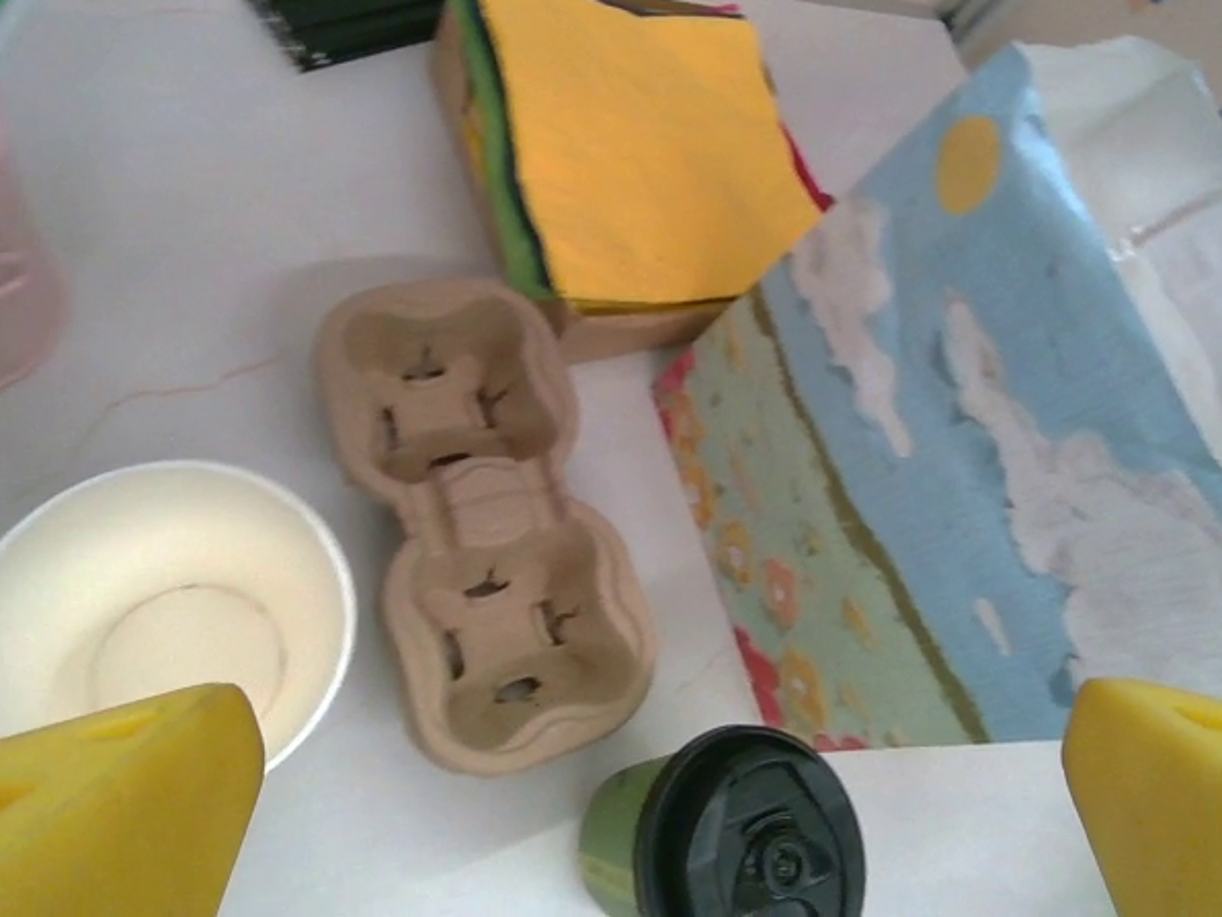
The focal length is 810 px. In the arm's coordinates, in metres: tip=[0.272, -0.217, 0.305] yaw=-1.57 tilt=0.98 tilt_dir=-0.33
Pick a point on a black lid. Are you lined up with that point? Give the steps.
Black lid: pixel (749, 833)
Going straight down, the gripper lands at: (351, 792)
Offset right in the picture ≈ 0.114 m
Offset up in the picture ≈ -0.015 m
Picture right, in the arm's axes = (cos(yaw), sin(yaw)) = (cos(-1.57), sin(-1.57)) = (0.001, -1.000)
Picture up, in the arm's axes = (-sin(yaw), cos(yaw)) = (1.000, 0.001)
Move = offset right × picture right + offset up × picture up = 0.114 × (0.001, -1.000) + (-0.015) × (1.000, 0.001) = (-0.015, -0.114) m
New position = tip + move = (0.272, -0.217) + (-0.015, -0.114) = (0.257, -0.331) m
Distance to move = √((-0.015)² + (-0.114)²) = 0.115 m
Lined up (within 0.02 m)? 0.115 ≥ 0.02, so no
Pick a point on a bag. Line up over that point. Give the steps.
Bag: pixel (970, 440)
Going straight down, the gripper lands at: (351, 792)
Offset right in the picture ≈ 0.159 m
Offset up in the picture ≈ 0.103 m
Picture right, in the arm's axes = (cos(yaw), sin(yaw)) = (cos(-1.57), sin(-1.57)) = (0.001, -1.000)
Picture up, in the arm's axes = (-sin(yaw), cos(yaw)) = (1.000, 0.001)
Move = offset right × picture right + offset up × picture up = 0.159 × (0.001, -1.000) + 0.103 × (1.000, 0.001) = (0.103, -0.159) m
New position = tip + move = (0.272, -0.217) + (0.103, -0.159) = (0.375, -0.376) m
Distance to move = √(0.103² + (-0.159)²) = 0.189 m
Lined up before moving (within 0.02 m)? 0.189 ≥ 0.02, so no
